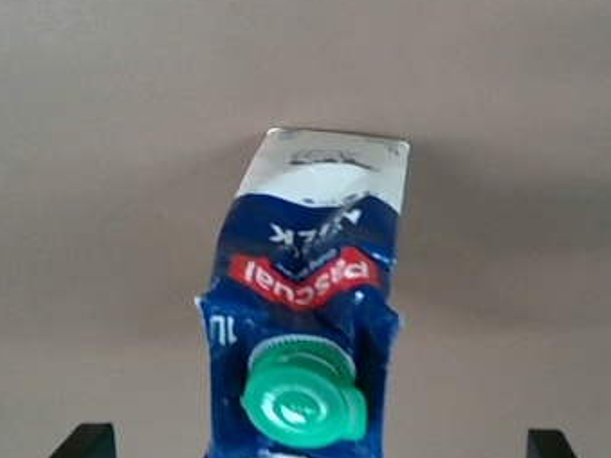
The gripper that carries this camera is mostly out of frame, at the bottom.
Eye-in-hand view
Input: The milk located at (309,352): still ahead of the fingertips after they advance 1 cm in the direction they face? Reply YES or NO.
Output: YES
